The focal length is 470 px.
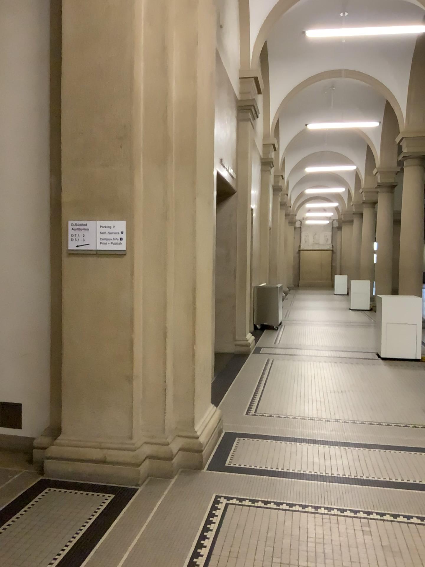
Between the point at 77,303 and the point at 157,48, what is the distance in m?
1.90

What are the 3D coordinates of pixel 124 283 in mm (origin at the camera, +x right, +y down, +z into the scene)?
(-625, 12, 3303)

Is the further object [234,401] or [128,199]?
[234,401]

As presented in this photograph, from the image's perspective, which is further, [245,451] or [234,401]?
[234,401]

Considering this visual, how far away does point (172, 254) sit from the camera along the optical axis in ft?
11.5

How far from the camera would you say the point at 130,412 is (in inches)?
132

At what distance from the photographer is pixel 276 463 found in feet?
11.8

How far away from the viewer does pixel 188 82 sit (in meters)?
3.50

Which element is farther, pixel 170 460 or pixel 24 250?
pixel 24 250

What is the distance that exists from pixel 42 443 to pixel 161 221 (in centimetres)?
188

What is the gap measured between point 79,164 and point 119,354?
4.49 feet

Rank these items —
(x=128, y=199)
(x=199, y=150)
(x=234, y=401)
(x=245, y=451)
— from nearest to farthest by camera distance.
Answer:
(x=128, y=199) → (x=199, y=150) → (x=245, y=451) → (x=234, y=401)

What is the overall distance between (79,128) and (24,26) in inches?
43.9

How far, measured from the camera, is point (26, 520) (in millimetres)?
2779

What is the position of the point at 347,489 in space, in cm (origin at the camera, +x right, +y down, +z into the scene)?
(90, 139, 318)

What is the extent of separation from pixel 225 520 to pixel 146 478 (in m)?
0.72

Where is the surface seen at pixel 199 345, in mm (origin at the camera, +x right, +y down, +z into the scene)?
(-108, 485, 3604)

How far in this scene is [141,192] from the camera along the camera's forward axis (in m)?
3.32

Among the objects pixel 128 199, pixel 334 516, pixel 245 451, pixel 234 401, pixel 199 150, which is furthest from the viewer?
pixel 234 401

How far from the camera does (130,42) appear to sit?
10.7ft

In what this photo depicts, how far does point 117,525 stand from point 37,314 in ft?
5.72

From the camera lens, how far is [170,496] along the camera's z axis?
3062 mm

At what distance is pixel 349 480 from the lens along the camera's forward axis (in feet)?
10.8
